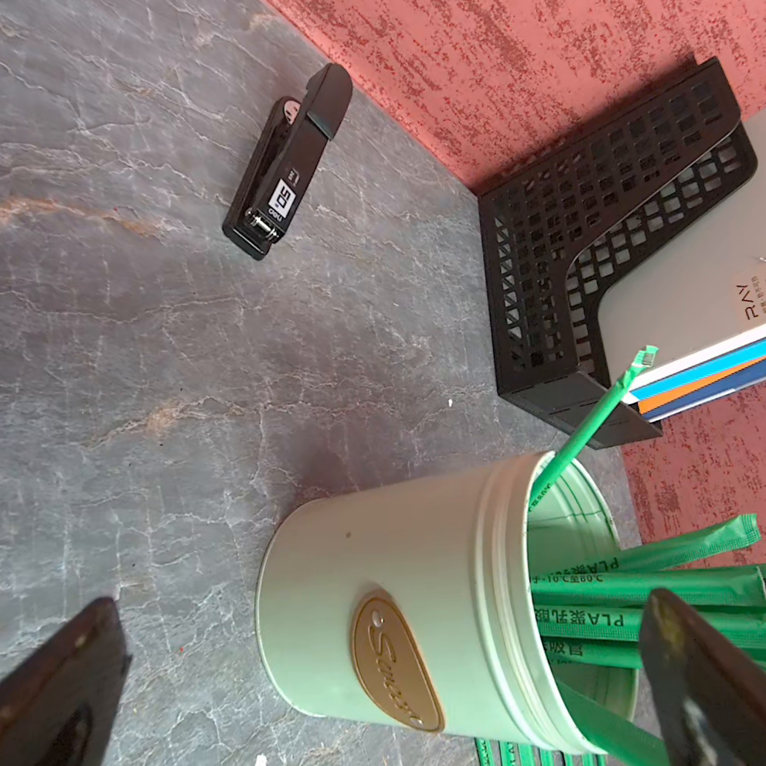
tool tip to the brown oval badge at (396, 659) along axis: 69 millimeters
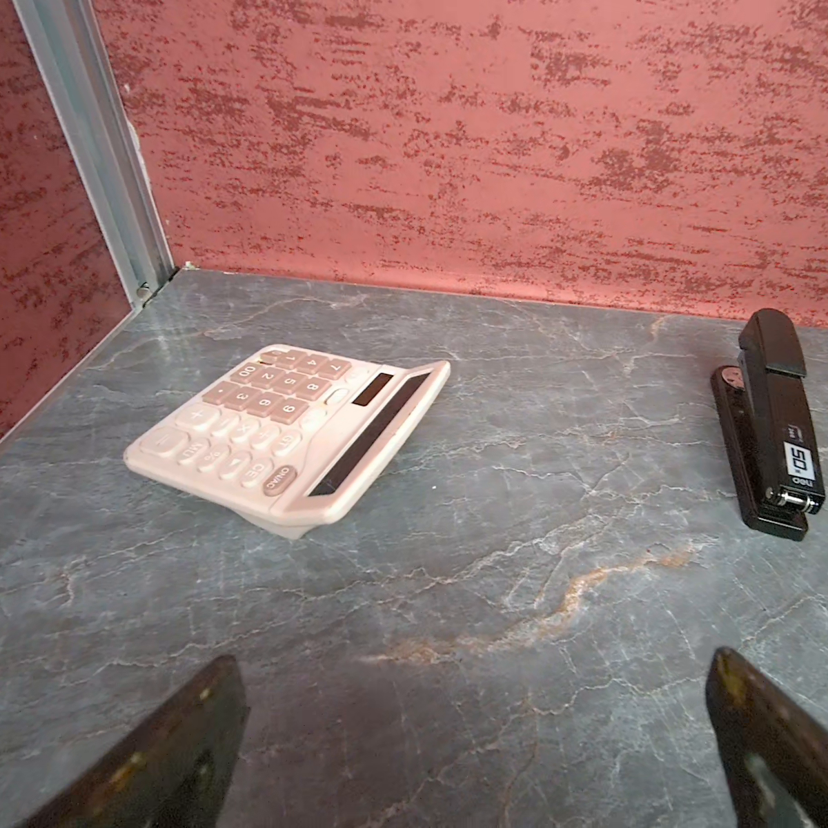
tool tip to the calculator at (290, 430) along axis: 155 millimeters
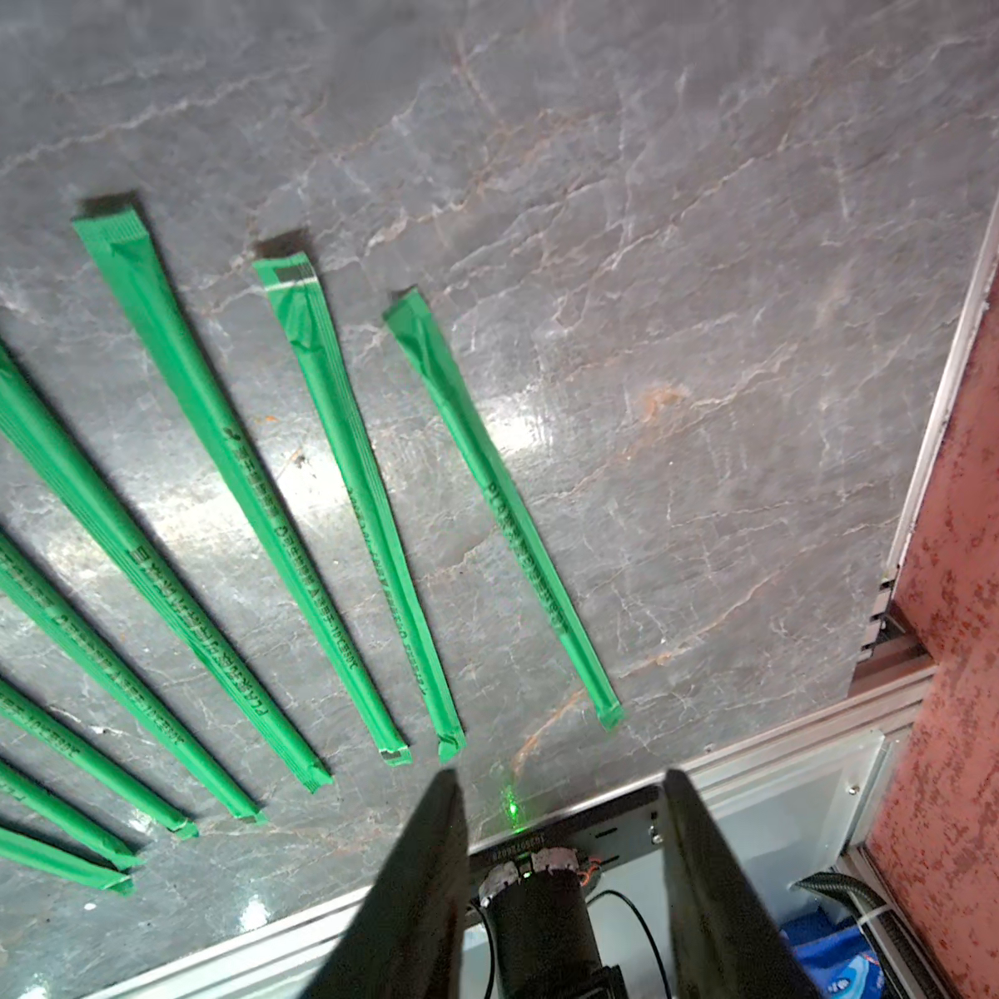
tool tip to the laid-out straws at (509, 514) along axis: 135 millimeters
